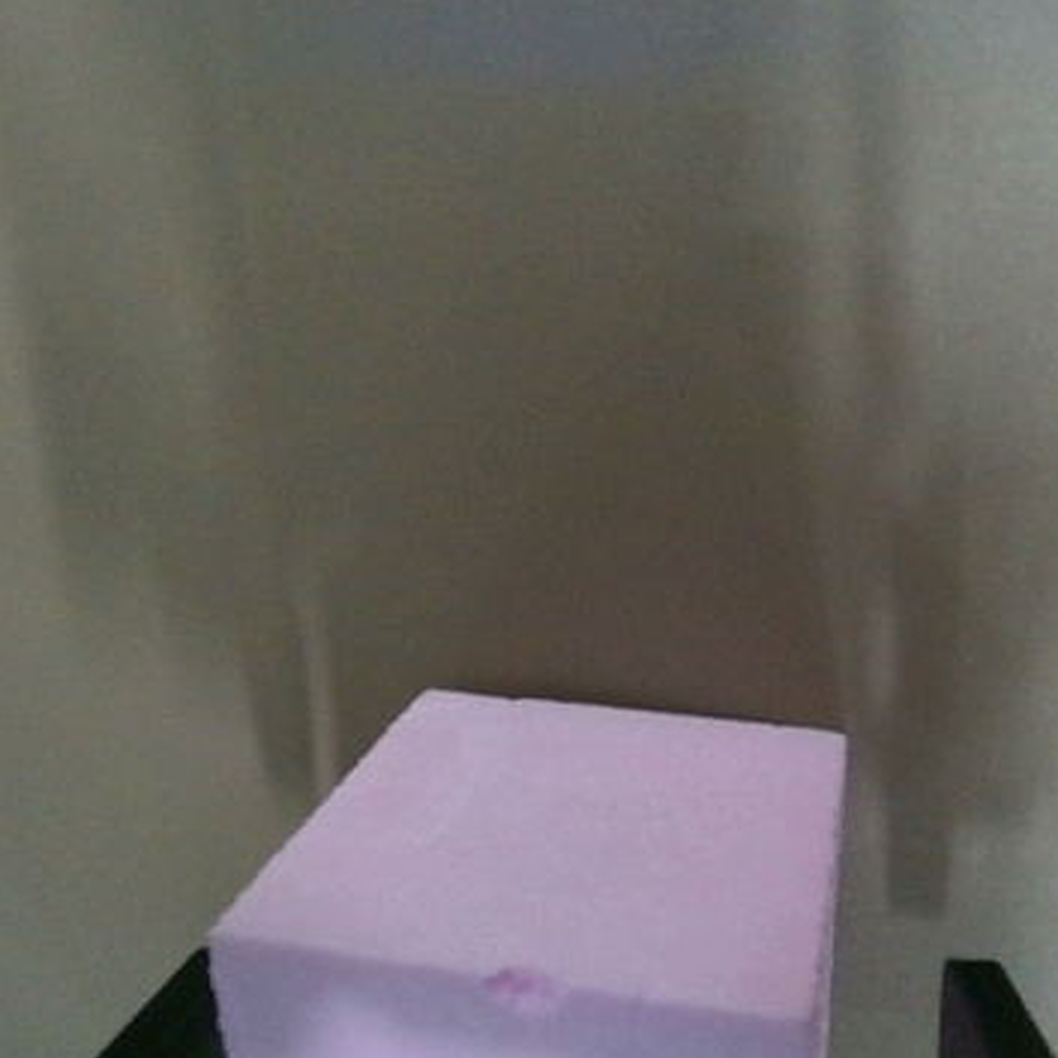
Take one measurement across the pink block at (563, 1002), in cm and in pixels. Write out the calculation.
True size ≈ 6.1 cm
Edge pixels: (214, 979), (824, 1020)
Size in the image = √((824 - 214)² + (1020 - 979)²) = 611 px
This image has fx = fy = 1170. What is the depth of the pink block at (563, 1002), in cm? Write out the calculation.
Depth = focal length × true size / size in the image = 1170 × 6.1 / 611 = 11.7 cm
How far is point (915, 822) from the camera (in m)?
0.160
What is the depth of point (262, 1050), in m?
0.118
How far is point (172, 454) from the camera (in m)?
0.169
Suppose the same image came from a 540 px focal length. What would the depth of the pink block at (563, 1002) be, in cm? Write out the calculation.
Depth = focal length × true size / size in the image = 540 × 6.1 / 611 = 5.4 cm
